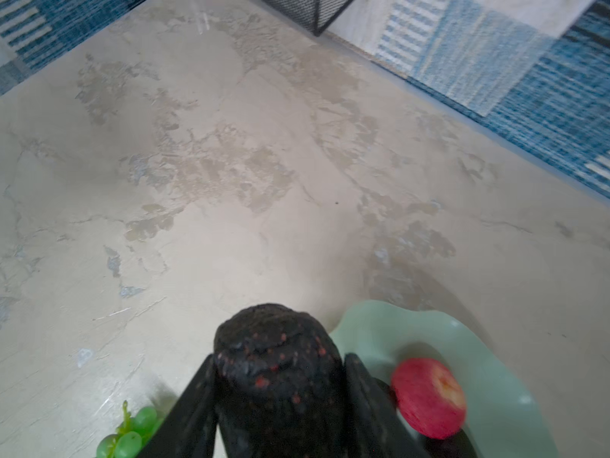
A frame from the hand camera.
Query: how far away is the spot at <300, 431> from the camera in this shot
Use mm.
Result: roughly 74 mm
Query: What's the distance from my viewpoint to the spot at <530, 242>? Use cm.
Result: roughly 35.1 cm
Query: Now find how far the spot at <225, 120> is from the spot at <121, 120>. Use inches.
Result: roughly 6.0 in
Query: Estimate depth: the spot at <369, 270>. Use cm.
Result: roughly 31.5 cm
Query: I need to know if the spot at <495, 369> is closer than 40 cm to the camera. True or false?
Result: true
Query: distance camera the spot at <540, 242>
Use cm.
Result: roughly 35.3 cm
